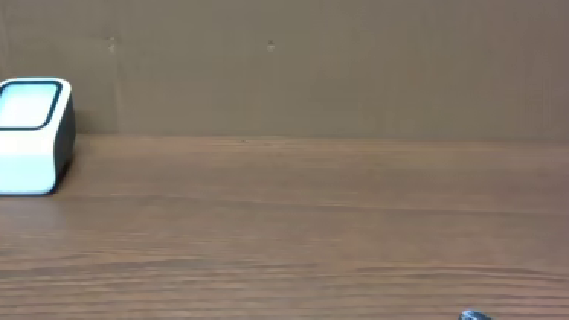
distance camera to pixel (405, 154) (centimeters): 61.1
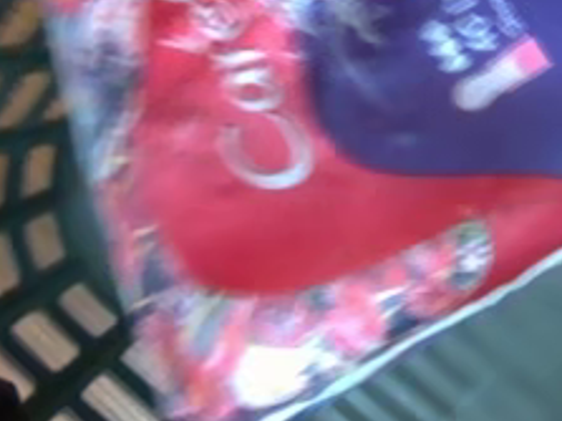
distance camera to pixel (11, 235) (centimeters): 28.2
